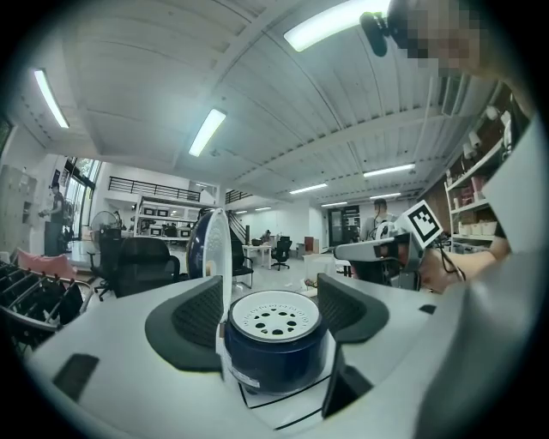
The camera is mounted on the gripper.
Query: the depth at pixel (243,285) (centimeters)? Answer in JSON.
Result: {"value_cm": 261.5}
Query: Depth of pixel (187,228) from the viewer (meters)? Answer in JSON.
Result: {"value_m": 2.700}
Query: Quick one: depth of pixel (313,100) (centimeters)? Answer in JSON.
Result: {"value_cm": 136.1}
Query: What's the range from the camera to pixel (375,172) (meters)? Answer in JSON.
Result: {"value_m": 2.455}
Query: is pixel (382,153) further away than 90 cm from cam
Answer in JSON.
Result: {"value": true}
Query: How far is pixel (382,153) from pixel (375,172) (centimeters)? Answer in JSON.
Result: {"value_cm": 48.0}
